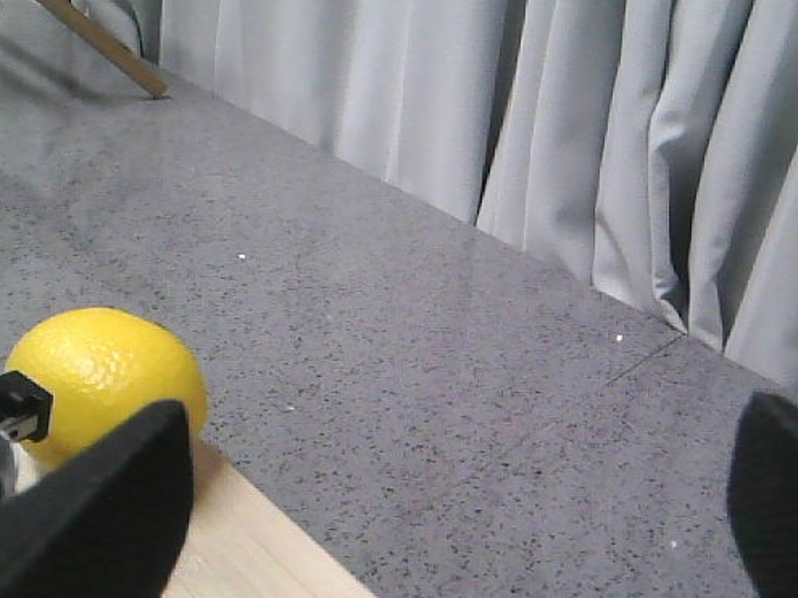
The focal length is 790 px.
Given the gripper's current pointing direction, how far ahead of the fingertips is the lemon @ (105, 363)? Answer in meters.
0.164
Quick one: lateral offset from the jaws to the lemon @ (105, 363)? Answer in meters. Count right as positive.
-0.136
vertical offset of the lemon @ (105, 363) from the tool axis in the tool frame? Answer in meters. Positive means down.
0.076
